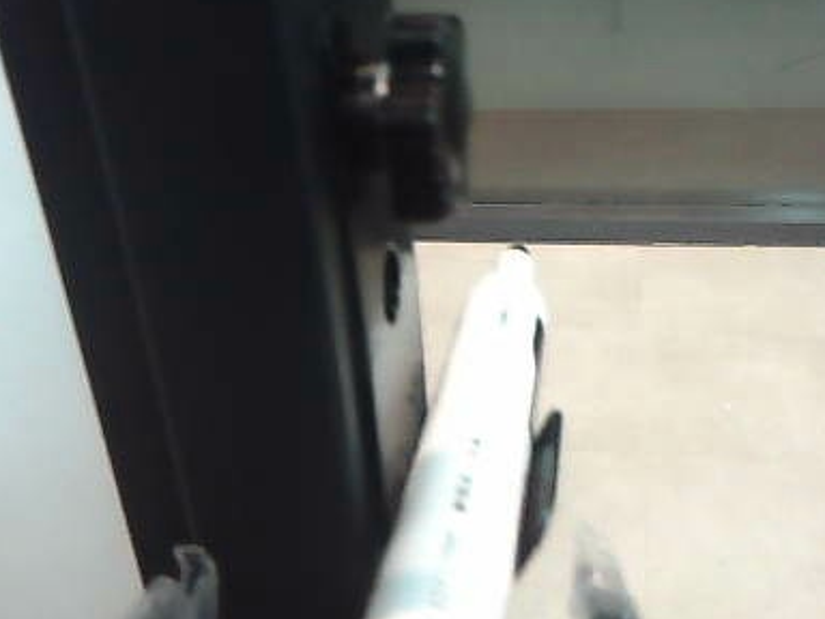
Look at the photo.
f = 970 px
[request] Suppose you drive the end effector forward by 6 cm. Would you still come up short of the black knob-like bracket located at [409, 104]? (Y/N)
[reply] N.
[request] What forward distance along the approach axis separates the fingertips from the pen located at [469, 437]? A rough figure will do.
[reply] 1 in.
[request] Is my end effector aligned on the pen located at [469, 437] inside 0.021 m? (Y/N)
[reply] Y.
